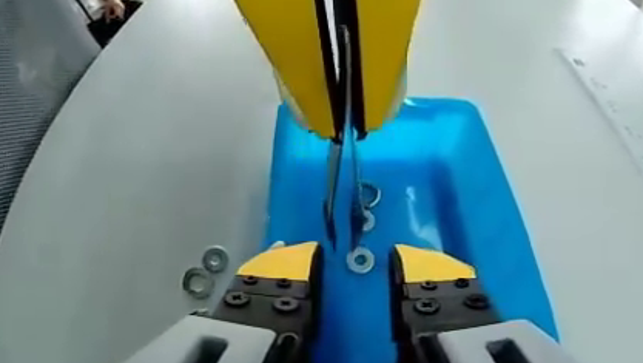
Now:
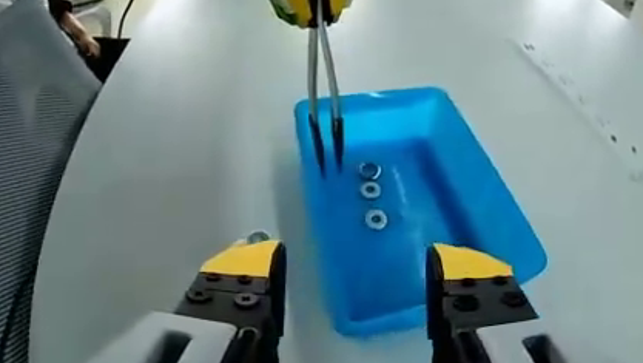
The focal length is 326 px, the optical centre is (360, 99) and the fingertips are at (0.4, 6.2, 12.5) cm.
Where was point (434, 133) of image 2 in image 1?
[455, 155]
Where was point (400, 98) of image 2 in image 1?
[426, 109]
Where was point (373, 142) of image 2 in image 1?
[388, 159]
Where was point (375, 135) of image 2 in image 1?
[391, 150]
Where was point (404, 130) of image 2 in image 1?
[424, 148]
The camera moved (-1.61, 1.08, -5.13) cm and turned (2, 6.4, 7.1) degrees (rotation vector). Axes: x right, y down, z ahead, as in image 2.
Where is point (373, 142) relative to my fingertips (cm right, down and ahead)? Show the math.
In image 1: (388, 159)
Lens distortion: small
With the camera's turn undone = (388, 159) rotated by (-2, -6.4, -7.1) degrees = (360, 169)
Disparity in y = 169 − 142 = 27 px
Pixels from centre = 169 − 99 = 70 px
Depth = (focal length × move down − pixels from centre × move ahead) ÷ disparity = (326 × 1.08 − 70 × (-5.13)) ÷ 27 = (352.08 − (-359.1)) ÷ 27 = 711.18 ÷ 27 = 26.3 cm
Right of the camera = (x − centre x) × depth ÷ focal length = (373 − 360) × 26.3 ÷ 326 = 1.0 cm
Down from the camera = (y − centre y) × depth ÷ focal length = (142 − 99) × 26.3 ÷ 326 = 3.5 cm
From the fingertips = (right, down, depth) − fingertips = (1.0, 3.5, 26.3) − (0.4, 6.2, 12.5) = (0.6, -2.7, 13.8) cm
Between the fingers? no
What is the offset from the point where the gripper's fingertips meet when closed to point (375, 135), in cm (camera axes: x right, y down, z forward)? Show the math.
In image 1: (391, 150)
Lens distortion: small
With the camera's turn undone = (391, 150) rotated by (-2, -6.4, -7.1) degrees = (361, 159)
Disparity in y = 159 − 135 = 24 px
Pixels from centre = 159 − 99 = 60 px
Depth = (focal length × move down − pixels from centre × move ahead) ÷ disparity = (326 × 1.08 − 60 × (-5.13)) ÷ 24 = (352.08 − (-307.8)) ÷ 24 = 659.88 ÷ 24 = 27.5 cm
Right of the camera = (x − centre x) × depth ÷ focal length = (375 − 360) × 27.5 ÷ 326 = 1.3 cm
Down from the camera = (y − centre y) × depth ÷ focal length = (135 − 99) × 27.5 ÷ 326 = 3.0 cm
From the fingertips = (right, down, depth) − fingertips = (1.3, 3.0, 27.5) − (0.4, 6.2, 12.5) = (0.9, -3.2, 15.0) cm
Between the fingers? no
